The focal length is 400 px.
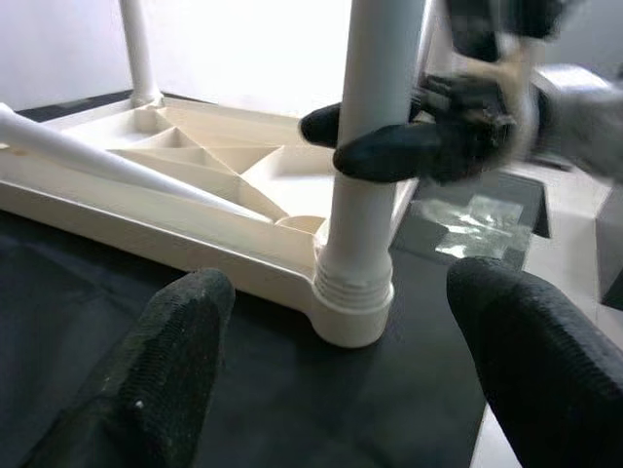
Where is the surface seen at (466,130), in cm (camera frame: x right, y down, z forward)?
(8.4, -5.7, 21.9)

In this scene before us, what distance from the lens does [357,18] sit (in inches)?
7.39

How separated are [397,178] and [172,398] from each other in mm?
170

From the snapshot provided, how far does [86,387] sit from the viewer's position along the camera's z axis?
0.062 m

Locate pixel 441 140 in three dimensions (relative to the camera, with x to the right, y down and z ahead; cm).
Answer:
(6.6, -4.8, 20.7)

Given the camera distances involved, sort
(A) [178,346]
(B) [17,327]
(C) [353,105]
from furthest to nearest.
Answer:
(B) [17,327] → (C) [353,105] → (A) [178,346]

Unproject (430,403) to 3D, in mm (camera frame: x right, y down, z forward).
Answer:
(73, 106, 249)

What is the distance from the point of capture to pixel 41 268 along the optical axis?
0.335 meters

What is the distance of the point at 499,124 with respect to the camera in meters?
0.220

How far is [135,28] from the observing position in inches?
24.00

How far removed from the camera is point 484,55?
21.3 centimetres

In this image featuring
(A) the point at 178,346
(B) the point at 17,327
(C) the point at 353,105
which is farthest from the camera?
(B) the point at 17,327

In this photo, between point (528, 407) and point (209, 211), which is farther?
point (209, 211)

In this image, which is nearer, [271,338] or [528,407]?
[528,407]

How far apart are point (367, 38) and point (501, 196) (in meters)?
0.398

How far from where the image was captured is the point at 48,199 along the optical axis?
0.362 meters

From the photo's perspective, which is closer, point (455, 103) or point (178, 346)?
point (178, 346)

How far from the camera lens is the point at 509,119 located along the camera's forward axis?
0.721 ft

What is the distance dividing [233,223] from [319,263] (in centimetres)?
8.4

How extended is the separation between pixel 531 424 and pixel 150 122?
662 millimetres

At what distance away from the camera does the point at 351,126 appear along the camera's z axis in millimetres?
209

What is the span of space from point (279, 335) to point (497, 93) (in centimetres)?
20.9

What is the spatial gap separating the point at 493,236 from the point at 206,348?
0.408m
